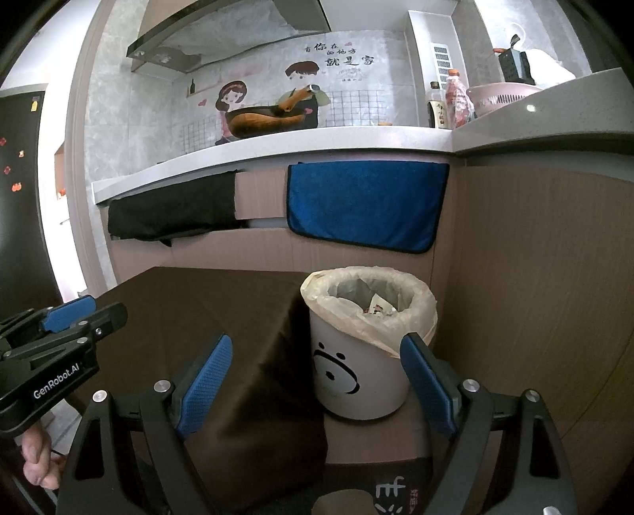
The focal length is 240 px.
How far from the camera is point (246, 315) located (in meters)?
0.437

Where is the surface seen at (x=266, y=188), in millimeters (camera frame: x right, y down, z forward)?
(-124, -201, 583)

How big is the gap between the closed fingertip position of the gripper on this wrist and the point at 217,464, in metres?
0.199

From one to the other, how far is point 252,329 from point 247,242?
319 millimetres

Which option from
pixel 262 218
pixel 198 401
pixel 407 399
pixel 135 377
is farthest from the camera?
pixel 262 218

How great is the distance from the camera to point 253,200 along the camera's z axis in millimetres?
602

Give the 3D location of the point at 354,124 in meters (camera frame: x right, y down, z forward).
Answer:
(0.175, -0.649, 0.955)

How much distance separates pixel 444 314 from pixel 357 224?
1.102ft

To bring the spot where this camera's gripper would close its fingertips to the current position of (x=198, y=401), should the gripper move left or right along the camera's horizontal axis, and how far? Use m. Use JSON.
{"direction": "left", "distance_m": 0.044}

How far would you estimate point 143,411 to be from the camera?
54 mm

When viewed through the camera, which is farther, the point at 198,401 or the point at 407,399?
the point at 407,399

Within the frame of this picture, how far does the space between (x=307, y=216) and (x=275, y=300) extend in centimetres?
21.8

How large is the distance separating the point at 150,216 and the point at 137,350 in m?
0.527

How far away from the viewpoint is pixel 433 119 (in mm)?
655

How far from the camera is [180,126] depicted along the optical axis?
110.6 centimetres

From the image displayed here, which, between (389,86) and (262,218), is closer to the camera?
(262,218)

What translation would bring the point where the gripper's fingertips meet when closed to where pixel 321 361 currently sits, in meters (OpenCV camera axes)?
(0.011, 0.139, 0.309)

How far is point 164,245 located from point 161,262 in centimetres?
7.6

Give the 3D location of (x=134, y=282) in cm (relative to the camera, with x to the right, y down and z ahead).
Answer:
(-55.9, 4.3, 60.3)

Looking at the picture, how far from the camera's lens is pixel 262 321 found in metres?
0.419

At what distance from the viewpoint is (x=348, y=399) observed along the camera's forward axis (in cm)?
42.8

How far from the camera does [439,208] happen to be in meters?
0.500

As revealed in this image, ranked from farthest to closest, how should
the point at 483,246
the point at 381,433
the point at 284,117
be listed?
the point at 284,117, the point at 381,433, the point at 483,246

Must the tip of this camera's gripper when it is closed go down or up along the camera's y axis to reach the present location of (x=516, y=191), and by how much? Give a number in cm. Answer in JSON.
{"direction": "up", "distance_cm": 14.7}

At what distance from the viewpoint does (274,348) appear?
35.9cm

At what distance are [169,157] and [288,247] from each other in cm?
114.3

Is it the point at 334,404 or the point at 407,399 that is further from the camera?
the point at 407,399
